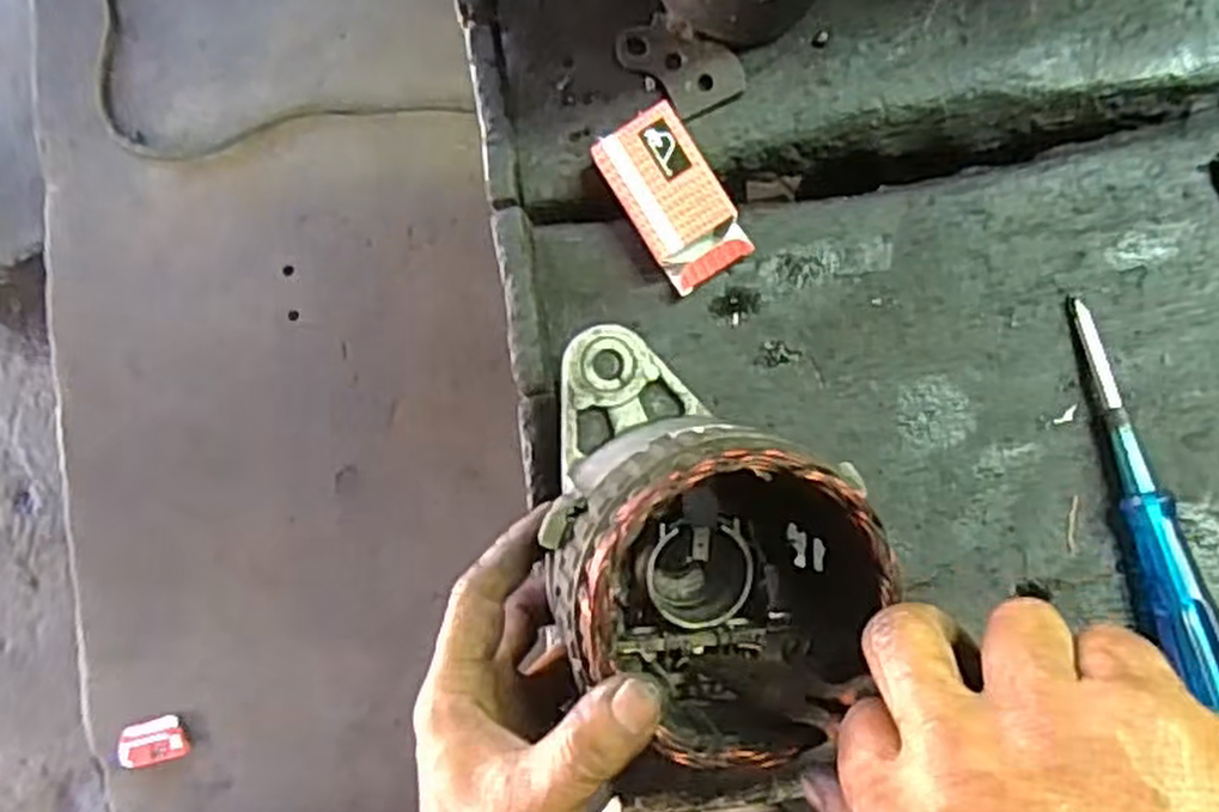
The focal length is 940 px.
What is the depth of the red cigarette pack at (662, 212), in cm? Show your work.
Endpoints: (625, 123), (720, 276)
Physical size ≈ 8.3 cm
Size in pixels = sqrt((720 - 625)^2 + (276 - 123)^2) = 180 px
Distance from the camera = focal length * physical size / size in pixels = 940 * 8.3 / 180 = 43.3 cm
